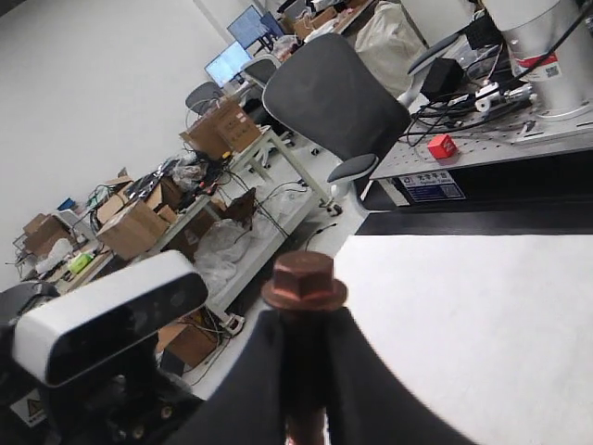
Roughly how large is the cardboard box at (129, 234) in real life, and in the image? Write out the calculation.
Physical span ≈ 27.2 cm
Opposite edges: (114, 252), (151, 209)
Apparent span = √((151 − 114)² + (252 − 209)²) = 57 px
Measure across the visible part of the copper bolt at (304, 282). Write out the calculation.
Physical span ≈ 1.4 cm
Opposite edges: (304, 251), (304, 310)
Apparent span = 310 − 251 = 59 px
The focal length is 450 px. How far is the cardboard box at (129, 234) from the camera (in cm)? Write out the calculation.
Depth = focal length × physical span / apparent span = 450 × 27.2 / 57 = 214.7 cm
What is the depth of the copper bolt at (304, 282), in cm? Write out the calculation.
Depth = focal length × physical span / apparent span = 450 × 1.4 / 59 = 10.7 cm
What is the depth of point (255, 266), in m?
2.595
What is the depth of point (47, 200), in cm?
335.2
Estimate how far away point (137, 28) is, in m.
3.616
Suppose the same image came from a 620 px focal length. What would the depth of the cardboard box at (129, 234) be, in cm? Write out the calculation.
Depth = focal length × physical span / apparent span = 620 × 27.2 / 57 = 295.9 cm
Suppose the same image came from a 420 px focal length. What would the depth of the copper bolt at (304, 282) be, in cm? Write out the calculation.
Depth = focal length × physical span / apparent span = 420 × 1.4 / 59 = 10.0 cm
